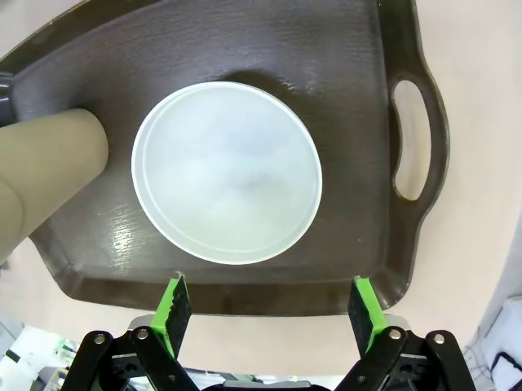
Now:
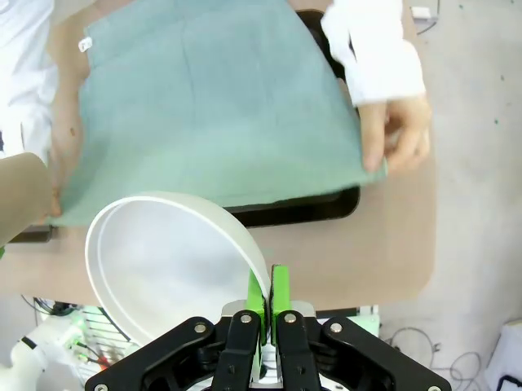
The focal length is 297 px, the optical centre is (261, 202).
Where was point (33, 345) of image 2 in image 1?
[17, 358]
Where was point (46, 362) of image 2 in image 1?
[34, 373]
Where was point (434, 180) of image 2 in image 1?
[510, 244]
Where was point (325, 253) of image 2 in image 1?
[344, 330]
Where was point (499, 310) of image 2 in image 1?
[504, 284]
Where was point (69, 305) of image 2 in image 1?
hidden
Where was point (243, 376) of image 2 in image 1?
on the gripper
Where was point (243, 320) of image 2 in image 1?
on the gripper
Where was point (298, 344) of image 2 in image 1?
on the gripper
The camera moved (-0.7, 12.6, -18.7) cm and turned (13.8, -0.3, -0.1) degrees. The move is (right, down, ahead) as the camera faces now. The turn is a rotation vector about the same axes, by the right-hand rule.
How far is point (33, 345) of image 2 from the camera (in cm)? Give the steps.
Match in image 1: (17, 358)
Lens distortion: too large to triangulate
Depth by eye ≈ 59.3 cm
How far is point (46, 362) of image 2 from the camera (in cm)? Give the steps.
Match in image 1: (34, 373)
Lens distortion: too large to triangulate
Depth by eye ≈ 60.6 cm
